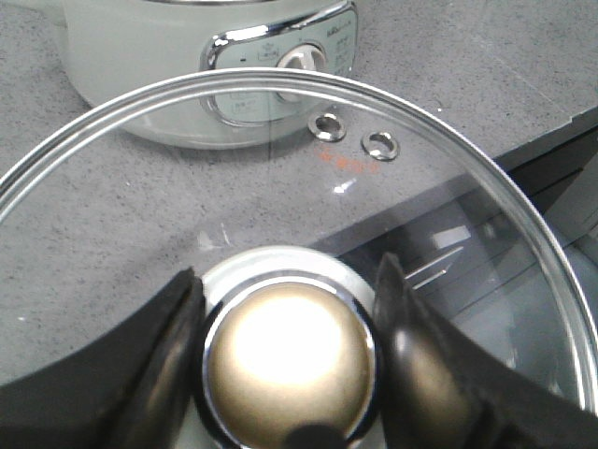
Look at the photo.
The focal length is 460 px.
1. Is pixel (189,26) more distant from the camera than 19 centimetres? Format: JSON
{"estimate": true}
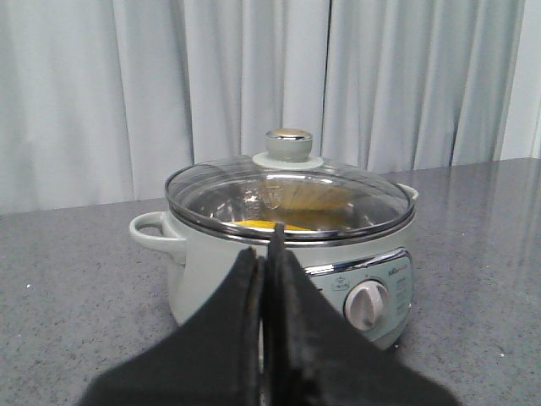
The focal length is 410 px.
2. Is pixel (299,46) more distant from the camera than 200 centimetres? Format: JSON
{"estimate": false}
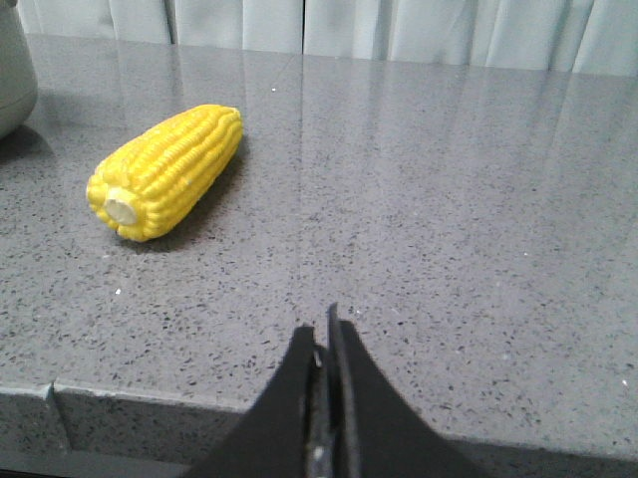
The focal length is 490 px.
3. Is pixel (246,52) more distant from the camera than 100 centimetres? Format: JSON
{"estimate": false}
